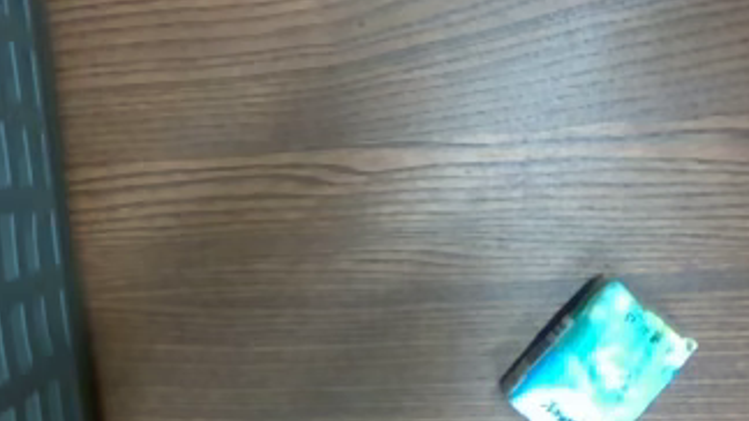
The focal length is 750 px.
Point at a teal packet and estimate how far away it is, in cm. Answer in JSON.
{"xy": [602, 359], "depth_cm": 33.5}
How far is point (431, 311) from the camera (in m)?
0.371
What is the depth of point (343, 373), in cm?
37.8
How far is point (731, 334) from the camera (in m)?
0.356
